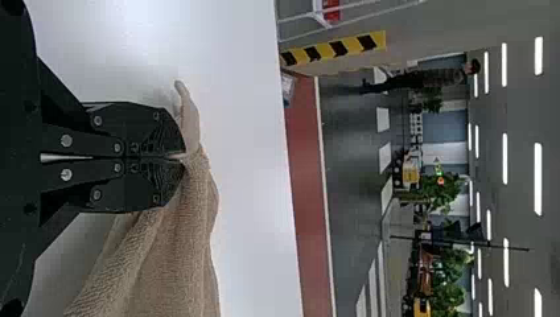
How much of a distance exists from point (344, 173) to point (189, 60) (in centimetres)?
368.0

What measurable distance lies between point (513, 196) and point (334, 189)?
5473 millimetres

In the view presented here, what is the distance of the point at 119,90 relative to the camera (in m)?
0.253

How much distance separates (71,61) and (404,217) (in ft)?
31.065

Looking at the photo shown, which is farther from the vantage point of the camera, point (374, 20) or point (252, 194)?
point (374, 20)

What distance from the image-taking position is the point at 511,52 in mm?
6207

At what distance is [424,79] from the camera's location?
4.576 metres

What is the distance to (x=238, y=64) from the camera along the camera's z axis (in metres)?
0.401

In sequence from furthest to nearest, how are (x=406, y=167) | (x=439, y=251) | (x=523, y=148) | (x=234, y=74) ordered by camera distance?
(x=439, y=251)
(x=406, y=167)
(x=523, y=148)
(x=234, y=74)

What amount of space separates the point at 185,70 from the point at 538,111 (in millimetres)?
6463

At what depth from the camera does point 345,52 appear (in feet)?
6.359

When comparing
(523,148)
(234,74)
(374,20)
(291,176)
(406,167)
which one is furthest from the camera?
(406,167)

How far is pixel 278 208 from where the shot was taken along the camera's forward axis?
48.4cm

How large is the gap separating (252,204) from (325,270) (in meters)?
3.027

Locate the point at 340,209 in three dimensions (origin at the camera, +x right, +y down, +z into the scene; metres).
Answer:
(0.764, 0.664, 3.648)

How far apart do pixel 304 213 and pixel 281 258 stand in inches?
88.98

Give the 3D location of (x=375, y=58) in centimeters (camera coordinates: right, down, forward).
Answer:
(73.1, -75.4, 218.0)

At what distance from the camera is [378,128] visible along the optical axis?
20.673 feet

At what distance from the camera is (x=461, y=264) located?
36.073 ft

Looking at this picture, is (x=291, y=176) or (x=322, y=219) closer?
(x=291, y=176)

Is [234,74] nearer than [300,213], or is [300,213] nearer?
[234,74]

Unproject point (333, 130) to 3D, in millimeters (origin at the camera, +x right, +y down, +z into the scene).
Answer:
(648, -331, 3485)

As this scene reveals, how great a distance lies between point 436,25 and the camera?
1643mm
